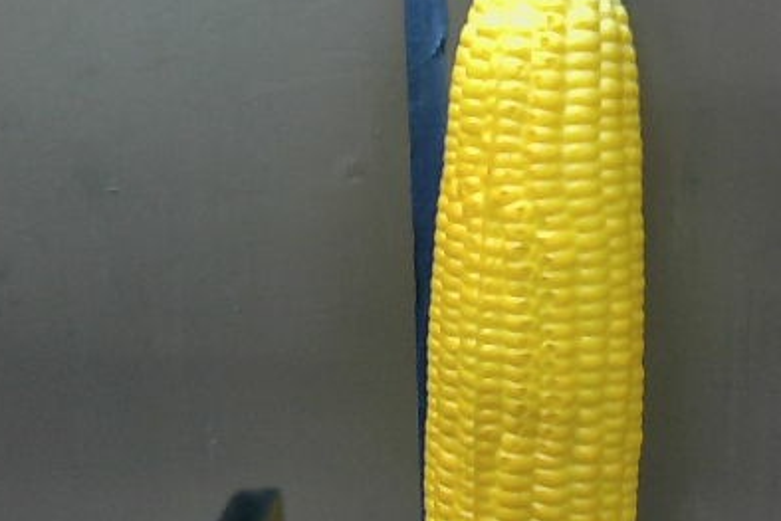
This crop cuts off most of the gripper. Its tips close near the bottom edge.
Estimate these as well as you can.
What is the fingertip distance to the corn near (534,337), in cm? Roughly 4.1 cm
